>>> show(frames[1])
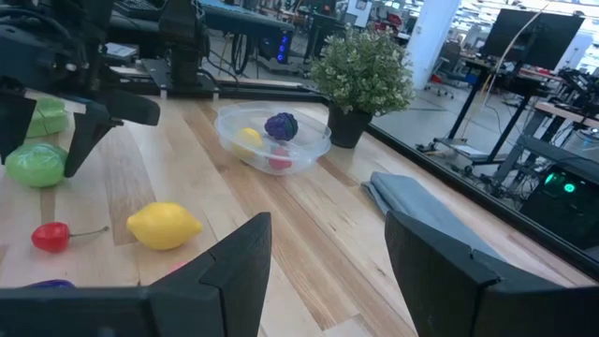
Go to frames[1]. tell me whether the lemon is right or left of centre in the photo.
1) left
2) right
1) left

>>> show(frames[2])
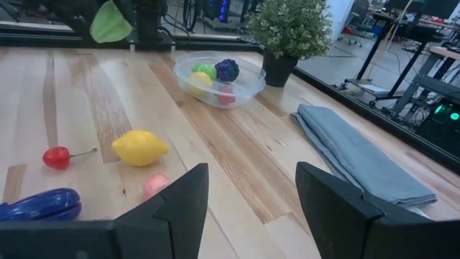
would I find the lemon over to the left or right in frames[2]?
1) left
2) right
1) left

